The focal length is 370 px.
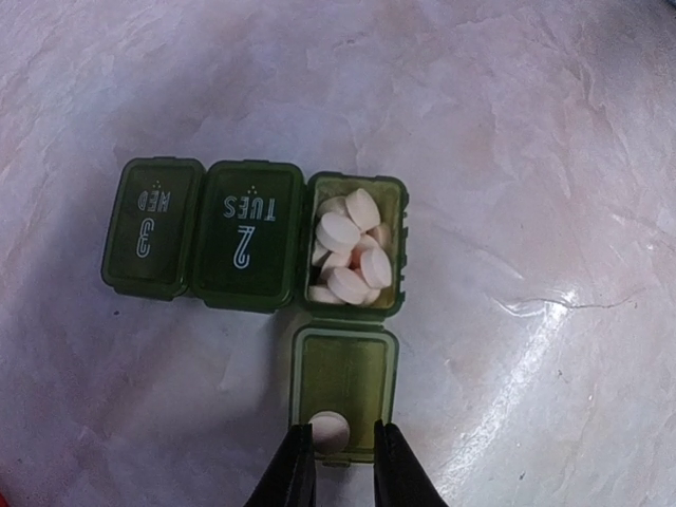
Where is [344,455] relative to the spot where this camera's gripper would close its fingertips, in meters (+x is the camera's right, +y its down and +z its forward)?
(0.000, 0.005, -0.002)

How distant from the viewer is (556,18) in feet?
0.496

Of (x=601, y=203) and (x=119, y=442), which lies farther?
(x=601, y=203)

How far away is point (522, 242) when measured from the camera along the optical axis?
123 mm

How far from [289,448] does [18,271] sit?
0.455 ft

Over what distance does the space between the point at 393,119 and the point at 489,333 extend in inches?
3.31

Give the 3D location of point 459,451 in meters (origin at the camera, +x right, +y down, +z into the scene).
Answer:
(0.040, 0.065, 0.107)

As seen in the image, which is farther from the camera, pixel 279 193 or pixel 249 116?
pixel 249 116

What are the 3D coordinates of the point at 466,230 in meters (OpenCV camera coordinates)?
(0.044, -0.008, 0.124)

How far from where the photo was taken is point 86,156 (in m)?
0.130

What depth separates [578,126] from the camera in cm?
13.5

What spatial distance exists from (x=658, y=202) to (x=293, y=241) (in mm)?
165

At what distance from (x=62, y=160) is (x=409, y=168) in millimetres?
148

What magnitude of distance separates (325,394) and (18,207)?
0.158m

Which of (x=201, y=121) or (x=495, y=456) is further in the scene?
(x=201, y=121)

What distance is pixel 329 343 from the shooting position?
97mm

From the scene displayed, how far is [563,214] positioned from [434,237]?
55 mm

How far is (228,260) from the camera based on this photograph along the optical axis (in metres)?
0.096

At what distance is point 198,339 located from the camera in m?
0.115

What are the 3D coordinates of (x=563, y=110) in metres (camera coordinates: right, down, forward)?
(0.099, -0.064, 0.137)

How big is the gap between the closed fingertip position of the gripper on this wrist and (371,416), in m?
0.010

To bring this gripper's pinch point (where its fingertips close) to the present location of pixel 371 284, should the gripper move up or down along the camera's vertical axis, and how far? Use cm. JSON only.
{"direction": "up", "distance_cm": 4.3}

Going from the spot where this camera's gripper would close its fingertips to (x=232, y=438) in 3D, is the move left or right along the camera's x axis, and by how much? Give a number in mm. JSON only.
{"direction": "left", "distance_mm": 36}

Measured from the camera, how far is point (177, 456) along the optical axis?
0.106 m

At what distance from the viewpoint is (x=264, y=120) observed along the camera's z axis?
133 millimetres
